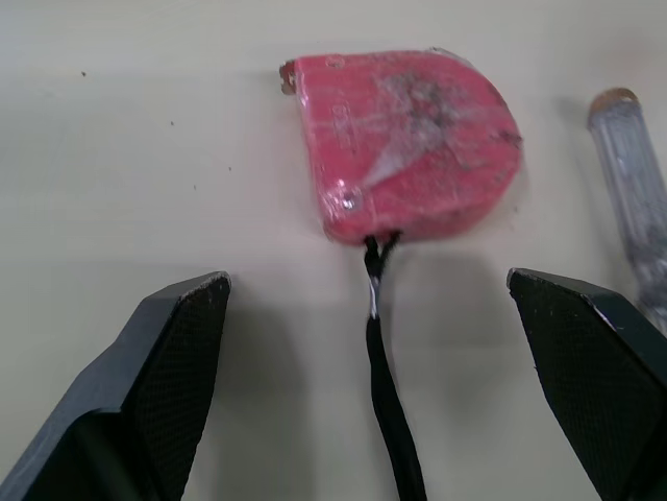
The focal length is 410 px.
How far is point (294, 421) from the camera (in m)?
0.09
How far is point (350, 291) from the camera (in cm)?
10.4
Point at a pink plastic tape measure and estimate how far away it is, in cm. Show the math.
Position in the image: (406, 141)
Edges: (307, 152), (520, 136)
Span in pixels = √((520 - 307)² + (152 - 136)²) = 214 px
Real span ≈ 5.7 cm
Distance from the camera = focal length × real span / span in pixels = 410 × 5.7 / 214 = 10.9 cm
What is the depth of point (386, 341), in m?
0.10
